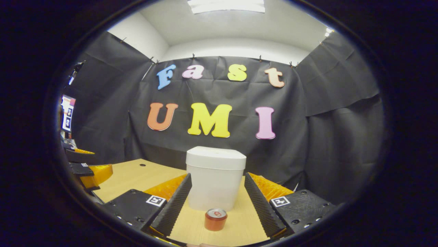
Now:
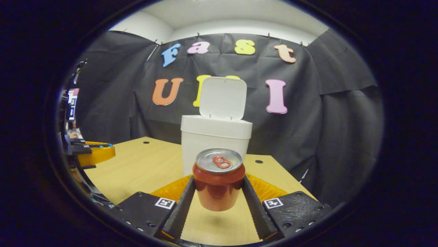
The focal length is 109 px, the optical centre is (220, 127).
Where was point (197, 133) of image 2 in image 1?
[198, 167]
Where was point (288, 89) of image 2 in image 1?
[276, 114]
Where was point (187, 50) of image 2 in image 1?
[182, 74]
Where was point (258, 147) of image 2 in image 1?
[250, 169]
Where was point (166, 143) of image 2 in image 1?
[161, 167]
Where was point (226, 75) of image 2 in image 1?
[218, 104]
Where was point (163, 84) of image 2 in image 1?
[157, 108]
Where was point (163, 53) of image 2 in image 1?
[158, 74]
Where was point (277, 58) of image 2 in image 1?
[267, 84]
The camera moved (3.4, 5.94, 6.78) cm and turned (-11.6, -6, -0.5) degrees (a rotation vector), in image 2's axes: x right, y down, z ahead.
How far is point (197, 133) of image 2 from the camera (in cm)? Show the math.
In image 1: (198, 167)
Lens distortion: too large to triangulate
Depth: about 28.0 cm
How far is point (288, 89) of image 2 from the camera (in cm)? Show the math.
In image 1: (276, 114)
Lens distortion: too large to triangulate
Depth: about 67.2 cm
